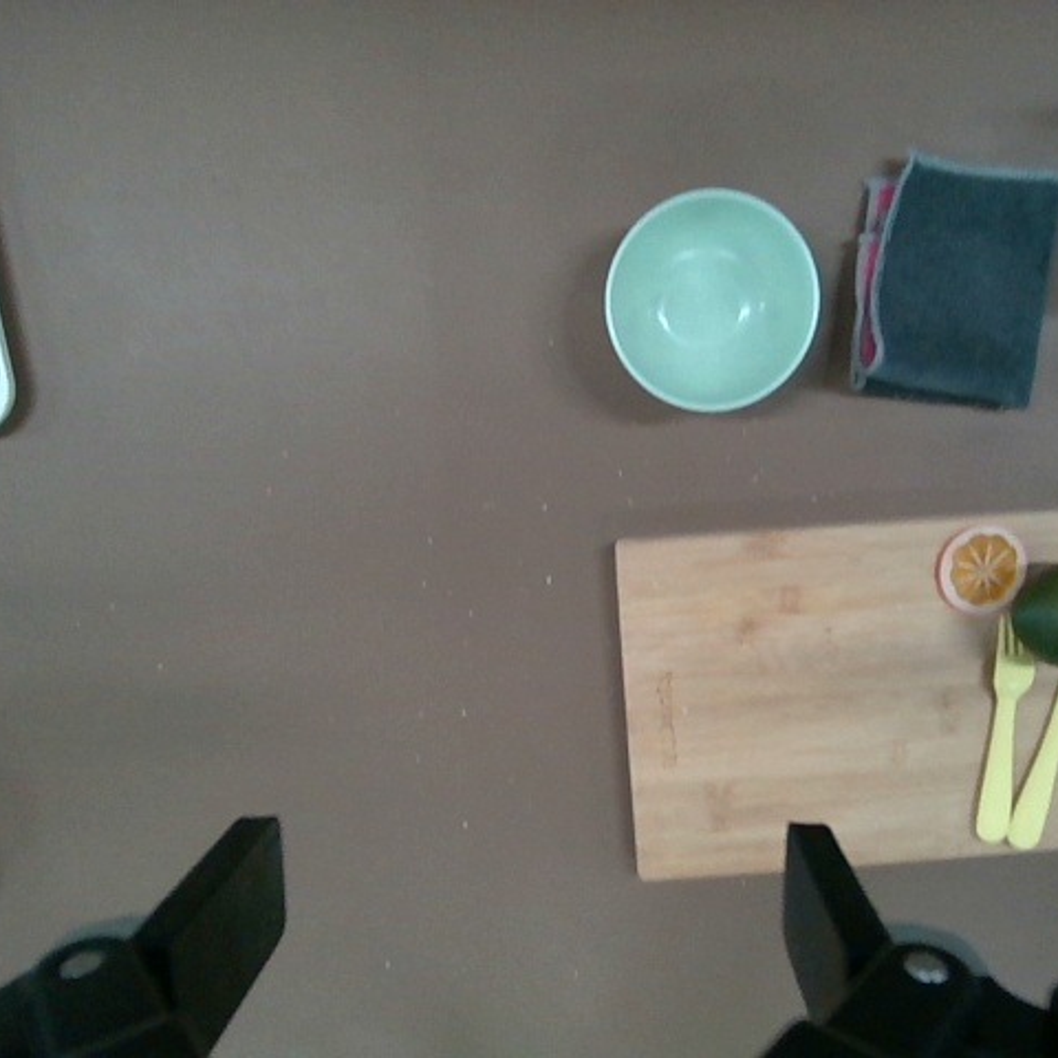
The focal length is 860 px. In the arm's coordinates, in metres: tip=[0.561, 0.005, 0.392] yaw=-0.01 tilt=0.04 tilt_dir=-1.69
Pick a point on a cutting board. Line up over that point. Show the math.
Cutting board: pixel (805, 684)
Spot straight below the gripper: (578, 527)
Error right in the image ~ 0.147 m
Error up in the image ~ -0.104 m
Image right, in the arm's axes = (cos(yaw), sin(yaw)) = (cos(-0.01), sin(-0.01)) = (1.000, -0.010)
Image up, in the arm's axes = (-sin(yaw), cos(yaw)) = (0.010, 1.000)
Move = error right * image right + error up * image up = 0.147 * (1.000, -0.010) + (-0.104) * (0.010, 1.000) = (0.146, -0.105) m
Goal = tip + move = (0.561, 0.005) + (0.146, -0.105) = (0.707, -0.100) m
Length of the move = sqrt(0.146**2 + (-0.105)**2) = 0.180 m
Already lined up (within 0.02 m)? 0.180 >= 0.02, so no
